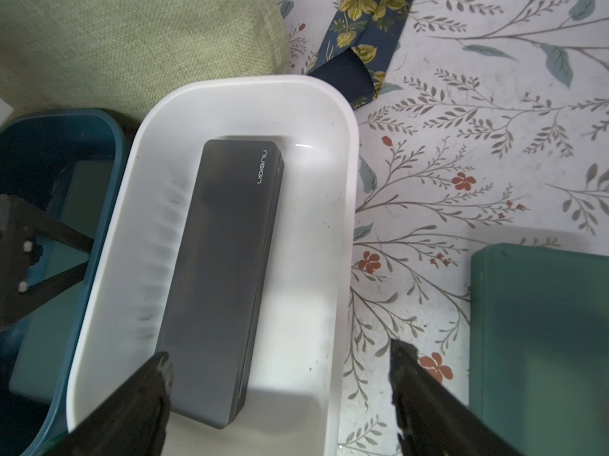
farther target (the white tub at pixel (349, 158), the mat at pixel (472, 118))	the mat
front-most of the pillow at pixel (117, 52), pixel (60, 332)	the pillow at pixel (117, 52)
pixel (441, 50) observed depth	23.3 centimetres
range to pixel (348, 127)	15.6 centimetres
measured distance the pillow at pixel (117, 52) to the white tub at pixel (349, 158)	16.6 centimetres
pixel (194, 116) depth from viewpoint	20.0 centimetres
